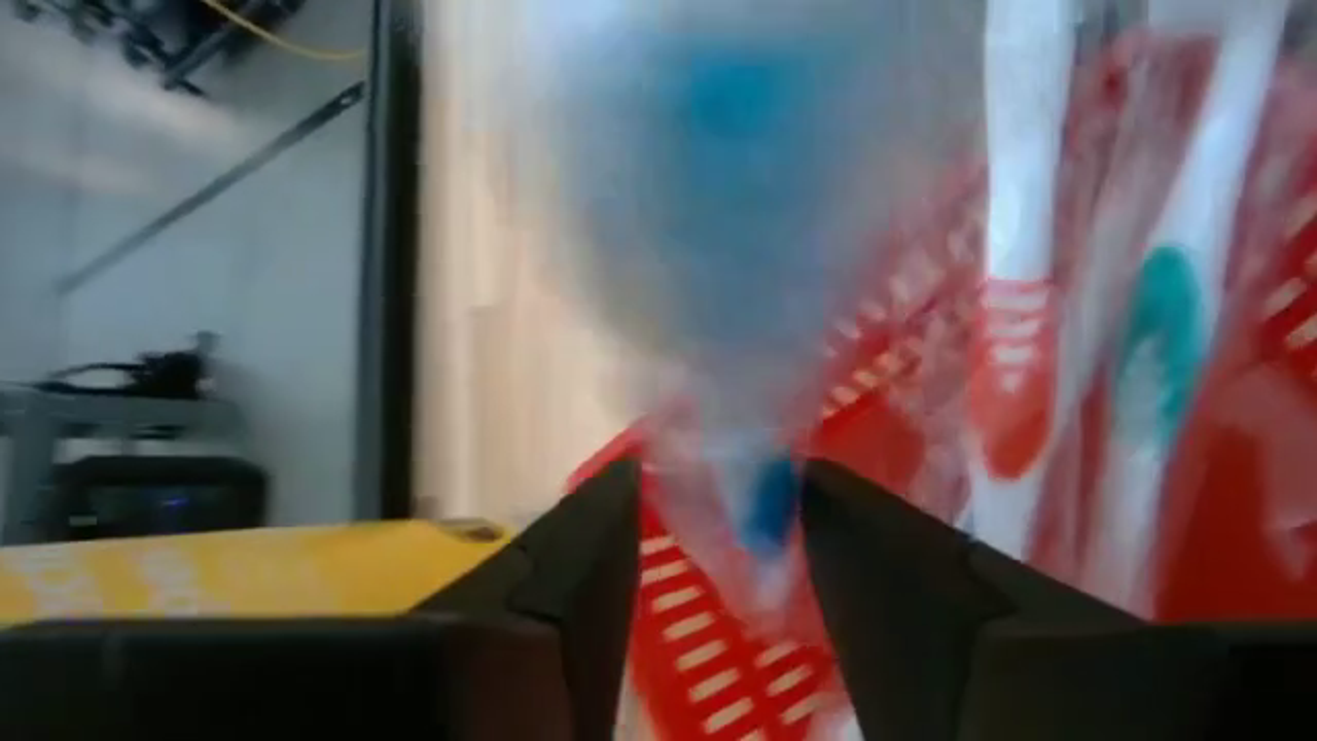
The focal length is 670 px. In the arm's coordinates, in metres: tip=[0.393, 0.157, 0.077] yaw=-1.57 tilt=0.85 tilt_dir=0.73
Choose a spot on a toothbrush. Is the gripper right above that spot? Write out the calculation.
Toothbrush: at (1182, 270)
Where the gripper would land: (887, 509)
Offset right in the image ≈ 0.068 m
Offset up in the image ≈ 0.047 m
Image right, in the arm's axes = (cos(yaw), sin(yaw)) = (cos(-1.57), sin(-1.57)) = (0.001, -1.000)
Image up, in the arm's axes = (-sin(yaw), cos(yaw)) = (1.000, 0.001)
Move = offset right × image right + offset up × image up = 0.068 × (0.001, -1.000) + 0.047 × (1.000, 0.001) = (0.047, -0.068) m
Goal = tip + move = (0.393, 0.157) + (0.047, -0.068) = (0.440, 0.089) m
Distance to move = √(0.047² + (-0.068)²) = 0.083 m
Lined up (within 0.02 m)? 0.083 ≥ 0.02, so no
